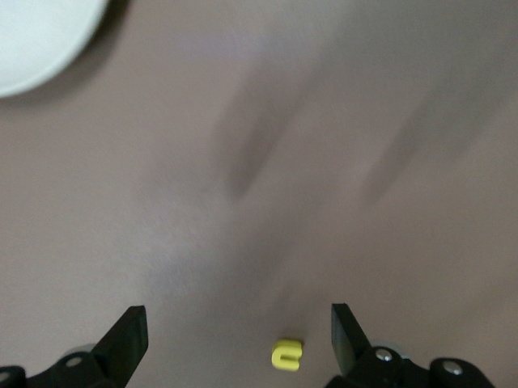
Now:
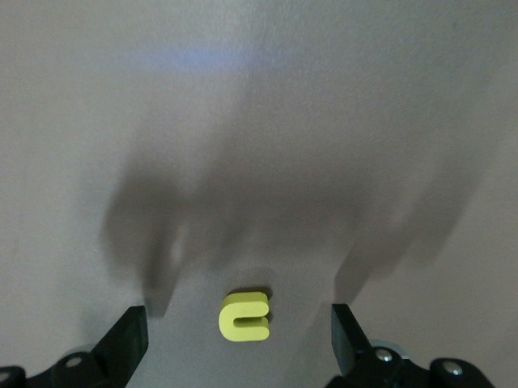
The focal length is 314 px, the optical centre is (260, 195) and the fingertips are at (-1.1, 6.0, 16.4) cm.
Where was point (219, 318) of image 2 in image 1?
[272, 354]
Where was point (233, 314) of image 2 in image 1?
[280, 353]
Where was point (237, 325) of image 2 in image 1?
[282, 359]
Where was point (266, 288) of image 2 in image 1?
[301, 339]
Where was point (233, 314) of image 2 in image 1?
[280, 352]
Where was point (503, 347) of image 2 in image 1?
out of view
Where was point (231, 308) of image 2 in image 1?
[279, 349]
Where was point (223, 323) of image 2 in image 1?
[274, 358]
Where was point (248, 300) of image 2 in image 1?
[290, 345]
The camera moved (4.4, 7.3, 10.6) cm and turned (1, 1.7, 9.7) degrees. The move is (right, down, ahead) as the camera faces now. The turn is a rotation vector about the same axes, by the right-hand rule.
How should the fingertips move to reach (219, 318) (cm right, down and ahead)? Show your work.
In image 1: (272, 354)
Lens distortion: small
Without the rotation = (272, 354) rotated by (-1, -1.7, -9.7) degrees = (290, 357)
Parallax in x = 290 − 219 = 71 px
Pixels from centre = 290 − 260 = 30 px
Depth = (focal length × move right − pixels from centre × move ahead) ÷ parallax = (314 × 4.4 − 30 × 10.6) ÷ 71 = (1381.6 − 318) ÷ 71 = 1063.6 ÷ 71 = 15.0 cm
Right of the camera = (x − centre x) × depth ÷ focal length = (219 − 260) × 15.0 ÷ 314 = -2.0 cm
Down from the camera = (y − centre y) × depth ÷ focal length = (318 − 195) × 15.0 ÷ 314 = 5.9 cm
From the fingertips = (right, down, depth) − fingertips = (-2.0, 5.9, 15.0) − (-1.1, 6.0, 16.4) = (-0.9, -0.1, -1.4) cm
If I closed now, would that point be between the fingertips? yes
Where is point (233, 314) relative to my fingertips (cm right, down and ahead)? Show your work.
In image 1: (280, 353)
Lens distortion: small
Without the rotation = (280, 353) rotated by (-1, -1.7, -9.7) degrees = (298, 355)
Parallax in x = 298 − 233 = 65 px
Pixels from centre = 298 − 260 = 38 px
Depth = (focal length × move right − pixels from centre × move ahead) ÷ parallax = (314 × 4.4 − 38 × 10.6) ÷ 65 = (1381.6 − 402.8) ÷ 65 = 978.8 ÷ 65 = 15.1 cm
Right of the camera = (x − centre x) × depth ÷ focal length = (233 − 260) × 15.1 ÷ 314 = -1.3 cm
Down from the camera = (y − centre y) × depth ÷ focal length = (314 − 195) × 15.1 ÷ 314 = 5.7 cm
From the fingertips = (right, down, depth) − fingertips = (-1.3, 5.7, 15.1) − (-1.1, 6.0, 16.4) = (-0.2, -0.3, -1.3) cm
If I closed now, would that point be between the fingertips? yes
